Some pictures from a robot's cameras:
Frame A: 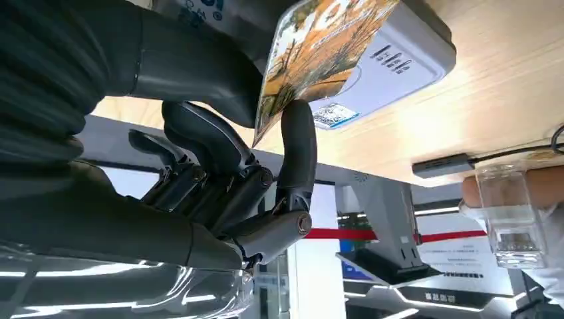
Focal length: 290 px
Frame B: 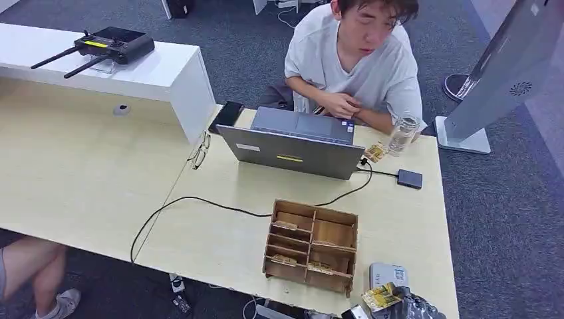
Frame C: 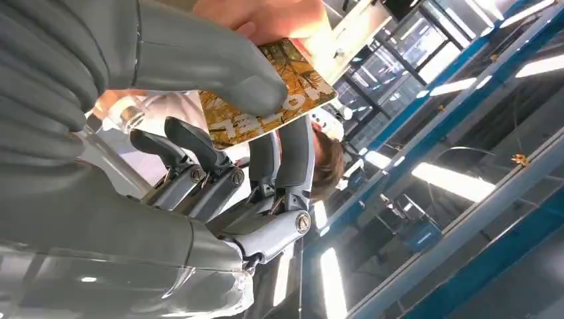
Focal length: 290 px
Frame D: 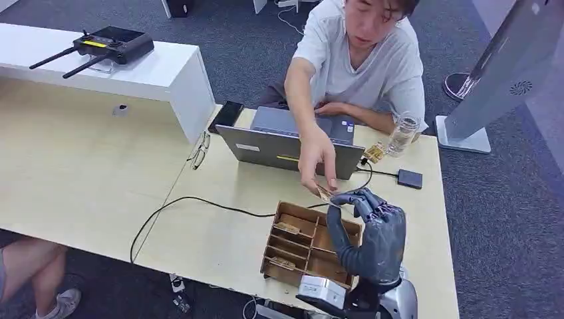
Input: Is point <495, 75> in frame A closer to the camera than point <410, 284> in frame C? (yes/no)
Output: Yes
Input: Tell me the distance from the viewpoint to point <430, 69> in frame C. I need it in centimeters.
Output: 528.7 cm
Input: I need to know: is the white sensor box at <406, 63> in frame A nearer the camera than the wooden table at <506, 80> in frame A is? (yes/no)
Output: Yes
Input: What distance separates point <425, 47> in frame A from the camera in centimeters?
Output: 11.3 cm
